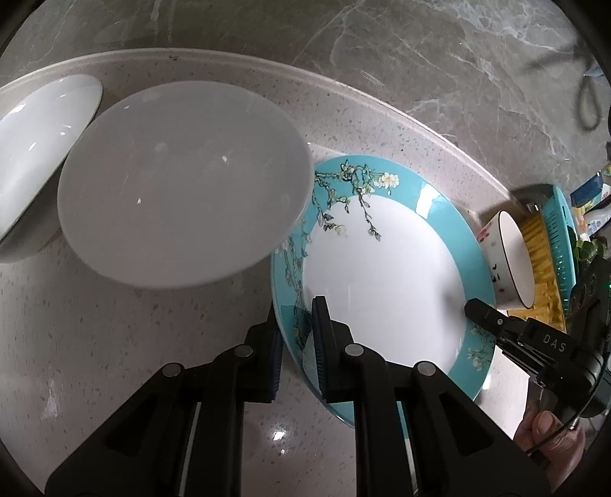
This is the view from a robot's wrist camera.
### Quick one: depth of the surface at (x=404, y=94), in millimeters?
I'd say 157 mm.

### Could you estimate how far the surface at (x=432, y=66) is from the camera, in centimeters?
12.8 cm or so.

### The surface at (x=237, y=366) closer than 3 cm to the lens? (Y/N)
N.

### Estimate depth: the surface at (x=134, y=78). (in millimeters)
It's about 122 mm away.

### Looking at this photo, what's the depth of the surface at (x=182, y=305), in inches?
About 4.9 in from the camera.

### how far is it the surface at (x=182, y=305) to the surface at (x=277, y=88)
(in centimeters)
~16.7 cm

